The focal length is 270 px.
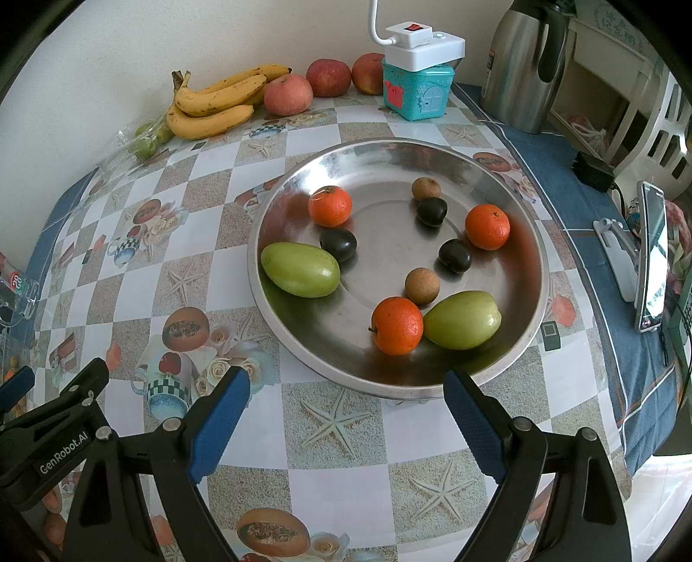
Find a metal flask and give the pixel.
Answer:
[526, 65]

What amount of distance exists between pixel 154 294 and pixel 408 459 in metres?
0.265

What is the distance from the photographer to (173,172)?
0.964 feet

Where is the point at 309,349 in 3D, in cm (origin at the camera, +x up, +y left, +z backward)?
(-3.1, 2.1, -15.4)

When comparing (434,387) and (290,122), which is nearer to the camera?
(434,387)

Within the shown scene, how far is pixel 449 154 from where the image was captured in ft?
0.722

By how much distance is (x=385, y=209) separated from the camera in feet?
0.764

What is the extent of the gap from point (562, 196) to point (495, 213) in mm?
173

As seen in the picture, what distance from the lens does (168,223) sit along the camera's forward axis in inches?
9.98

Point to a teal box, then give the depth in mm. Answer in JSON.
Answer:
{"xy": [418, 89], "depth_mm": 249}

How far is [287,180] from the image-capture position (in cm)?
21.3

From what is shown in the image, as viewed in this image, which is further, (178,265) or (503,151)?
(503,151)

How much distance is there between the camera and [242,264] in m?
0.220

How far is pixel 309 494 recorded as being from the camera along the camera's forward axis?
0.142 meters

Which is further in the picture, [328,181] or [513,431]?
[328,181]

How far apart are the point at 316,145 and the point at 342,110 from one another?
103 mm

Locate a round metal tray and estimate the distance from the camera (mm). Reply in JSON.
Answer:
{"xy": [521, 215], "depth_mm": 187}

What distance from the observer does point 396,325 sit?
156mm

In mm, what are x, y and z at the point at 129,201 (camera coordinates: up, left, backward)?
(146, 327, -286)

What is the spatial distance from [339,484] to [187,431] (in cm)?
12.4
